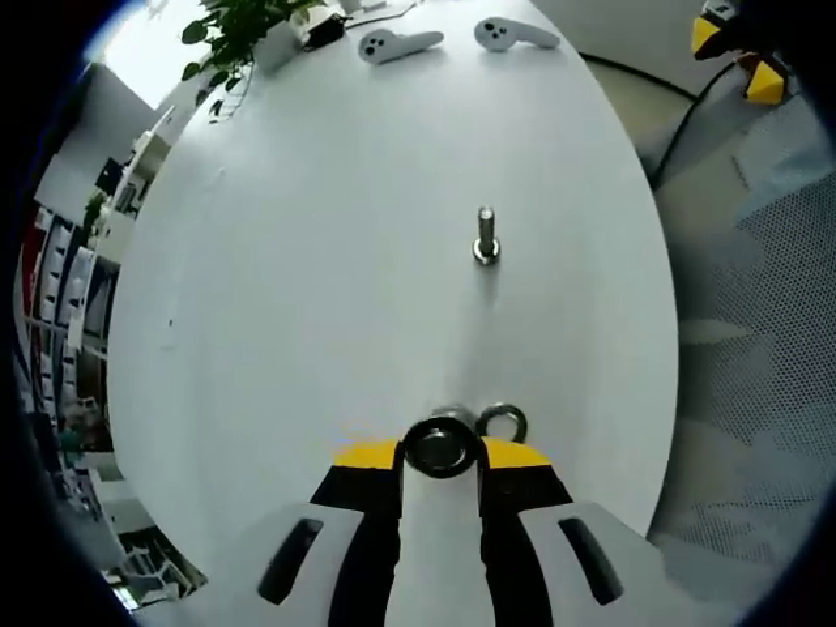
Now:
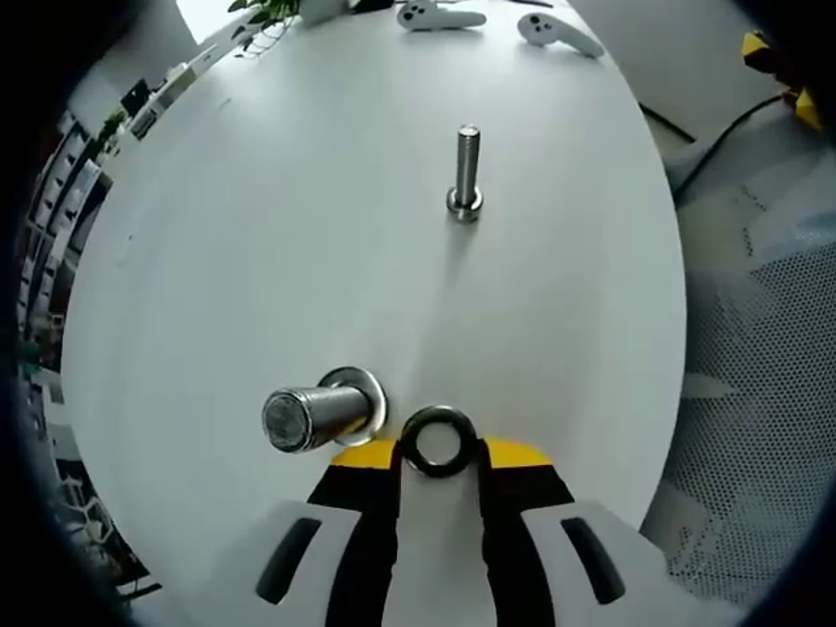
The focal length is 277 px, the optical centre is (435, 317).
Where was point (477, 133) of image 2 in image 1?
[492, 214]
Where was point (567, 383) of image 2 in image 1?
[586, 368]
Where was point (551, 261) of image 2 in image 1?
[558, 281]
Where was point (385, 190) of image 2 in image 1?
[418, 249]
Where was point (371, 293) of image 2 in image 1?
[434, 337]
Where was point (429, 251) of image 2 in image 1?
[468, 296]
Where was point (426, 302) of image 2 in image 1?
[476, 335]
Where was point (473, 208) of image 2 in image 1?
[494, 254]
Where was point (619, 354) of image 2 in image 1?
[621, 338]
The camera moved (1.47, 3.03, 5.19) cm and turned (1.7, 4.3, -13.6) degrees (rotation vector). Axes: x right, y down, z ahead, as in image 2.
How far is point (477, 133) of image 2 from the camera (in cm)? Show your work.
Same point in image 1: (492, 214)
Lens distortion: too large to triangulate
Depth: about 9.3 cm
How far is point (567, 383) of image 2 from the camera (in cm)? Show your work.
Same point in image 1: (586, 368)
Lens distortion: too large to triangulate
Depth: about 12.8 cm
